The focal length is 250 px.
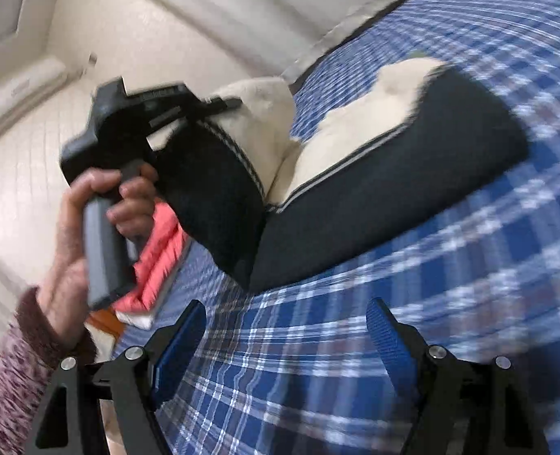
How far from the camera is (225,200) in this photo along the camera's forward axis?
256 millimetres

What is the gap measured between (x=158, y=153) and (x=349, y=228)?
0.193 metres

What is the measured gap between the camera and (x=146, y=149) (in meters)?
0.208

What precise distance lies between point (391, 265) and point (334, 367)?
0.073 meters

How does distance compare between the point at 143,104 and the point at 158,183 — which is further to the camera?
the point at 158,183

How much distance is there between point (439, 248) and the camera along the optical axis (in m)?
0.124

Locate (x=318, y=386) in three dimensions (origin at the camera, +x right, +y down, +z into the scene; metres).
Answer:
(0.023, 0.099, 0.136)

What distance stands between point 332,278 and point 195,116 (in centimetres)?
19.6

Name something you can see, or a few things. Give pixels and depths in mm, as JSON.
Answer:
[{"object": "sock", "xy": [220, 176], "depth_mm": 249}, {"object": "bed", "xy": [327, 381], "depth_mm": 133}]

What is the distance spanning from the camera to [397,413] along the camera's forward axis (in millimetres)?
86

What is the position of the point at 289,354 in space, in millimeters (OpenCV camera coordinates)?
(6, 95, 176)

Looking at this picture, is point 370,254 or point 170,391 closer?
point 170,391

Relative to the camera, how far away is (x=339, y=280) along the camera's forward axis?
0.603ft

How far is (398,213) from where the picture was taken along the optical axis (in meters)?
0.161

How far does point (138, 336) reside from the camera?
739 millimetres

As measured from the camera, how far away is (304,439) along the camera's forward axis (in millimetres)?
113

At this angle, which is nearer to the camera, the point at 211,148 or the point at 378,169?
the point at 378,169

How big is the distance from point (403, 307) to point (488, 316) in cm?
5.2
